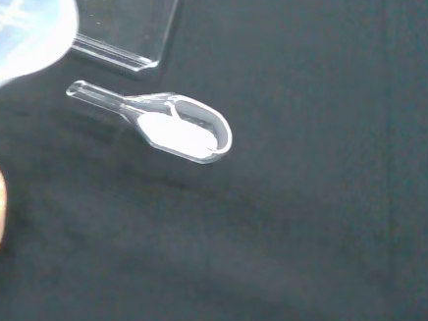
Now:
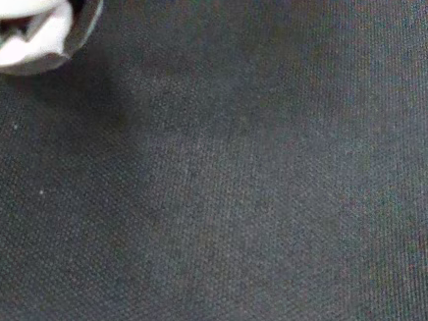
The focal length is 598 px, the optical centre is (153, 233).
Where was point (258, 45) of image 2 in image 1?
[232, 178]
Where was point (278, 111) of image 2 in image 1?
[237, 202]
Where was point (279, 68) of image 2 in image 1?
[238, 187]
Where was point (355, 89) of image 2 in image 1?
[262, 197]
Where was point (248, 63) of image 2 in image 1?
[229, 184]
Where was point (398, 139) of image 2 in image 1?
[273, 216]
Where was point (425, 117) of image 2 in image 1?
[283, 209]
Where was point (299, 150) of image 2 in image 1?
[242, 216]
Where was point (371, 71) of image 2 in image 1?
[268, 191]
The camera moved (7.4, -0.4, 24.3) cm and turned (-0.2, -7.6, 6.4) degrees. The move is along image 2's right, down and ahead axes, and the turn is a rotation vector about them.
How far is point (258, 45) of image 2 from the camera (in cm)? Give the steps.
In image 1: (232, 178)
Lens distortion: small
Corrected for the turn = (232, 178) rotated by (0.2, 7.6, -6.4) degrees = (307, 161)
Shift in y = 161 − 45 = 116 px
Pixels from centre = 161 − 233 = -72 px
Depth = (focal length × move down − pixels from centre × move ahead) ÷ shift = (598 × (-0.4) − (-72) × 24.3) ÷ 116 = (-239.2 − (-1749.6)) ÷ 116 = 1510.4 ÷ 116 = 13.0 cm
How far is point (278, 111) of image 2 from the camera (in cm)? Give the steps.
In image 1: (237, 202)
Lens distortion: small
Corrected for the turn = (237, 202) rotated by (0.2, 7.6, -6.4) degrees = (316, 185)
Shift in y = 185 − 111 = 74 px
Pixels from centre = 185 − 233 = -48 px
Depth = (focal length × move down − pixels from centre × move ahead) ÷ shift = (598 × (-0.4) − (-48) × 24.3) ÷ 74 = (-239.2 − (-1166.4)) ÷ 74 = 927.2 ÷ 74 = 12.5 cm
